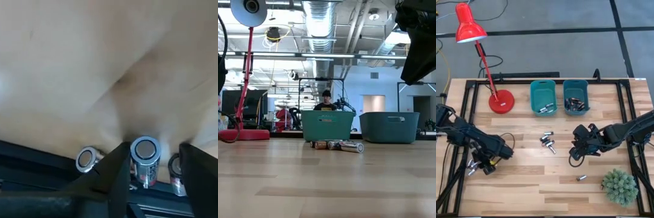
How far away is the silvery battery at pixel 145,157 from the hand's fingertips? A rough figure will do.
12 mm
